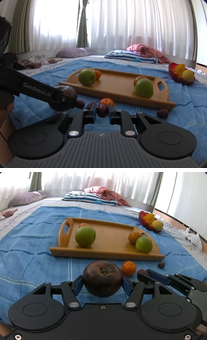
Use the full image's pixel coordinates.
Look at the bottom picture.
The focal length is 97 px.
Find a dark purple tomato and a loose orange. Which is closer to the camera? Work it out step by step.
Dark purple tomato: pixel (102, 278), depth ≈ 12.3 cm
Loose orange: pixel (129, 268), depth ≈ 21.9 cm
Comparison: 12.3 < 21.9
Answer: dark purple tomato
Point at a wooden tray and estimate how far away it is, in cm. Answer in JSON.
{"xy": [111, 236], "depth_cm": 36.3}
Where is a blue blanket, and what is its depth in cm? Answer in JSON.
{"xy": [32, 249], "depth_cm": 22.8}
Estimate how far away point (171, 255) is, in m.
0.339
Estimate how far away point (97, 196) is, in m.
1.062
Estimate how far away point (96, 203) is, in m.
1.059
